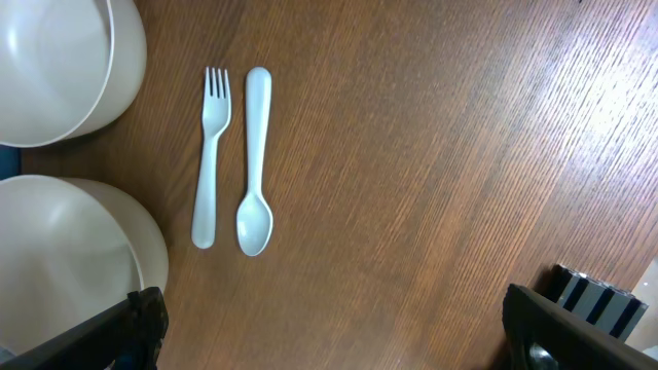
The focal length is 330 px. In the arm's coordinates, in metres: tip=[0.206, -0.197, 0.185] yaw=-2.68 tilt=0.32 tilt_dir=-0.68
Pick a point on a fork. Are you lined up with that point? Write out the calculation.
Fork: pixel (216, 116)
Spot straight below the gripper: (358, 192)
Offset right in the picture ≈ -0.124 m
Offset up in the picture ≈ 0.064 m
Picture right, in the arm's axes = (cos(yaw), sin(yaw)) = (cos(-2.68), sin(-2.68)) = (-0.895, -0.445)
Picture up, in the arm's axes = (-sin(yaw), cos(yaw)) = (0.445, -0.895)
Move = offset right × picture right + offset up × picture up = -0.124 × (-0.895, -0.445) + 0.064 × (0.445, -0.895) = (0.139, -0.002) m
New position = tip + move = (0.206, -0.197) + (0.139, -0.002) = (0.345, -0.199) m
Length of the move = √(0.139² + (-0.002)²) = 0.139 m
Lined up (within 0.02 m)? 0.139 ≥ 0.02, so no
